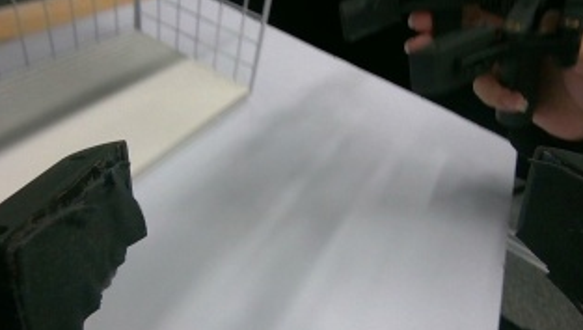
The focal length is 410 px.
farther from camera: point <90, 166> or point <392, 131>?
point <392, 131>
Distance between point <90, 166> and point <8, 137> please
(Unit: inches) Number only.
10.8
What's the camera depth reading for point <8, 137>? (Unit: inches) Number only.
11.4
Which one is closer up, point <554, 38> or point <393, 310>?
point <554, 38>
Any idea how far point <554, 38> is from point <256, 312>? (Unit: inches) Number only.
8.6
i need the depth for point <256, 312>
(Unit: inches) Number only.
10.1
Camera distance of point <578, 286>? (Unit: inches) Number only.
3.0
How far is point <393, 310> from point <392, 131>? (Unit: inches) Number only.
8.3
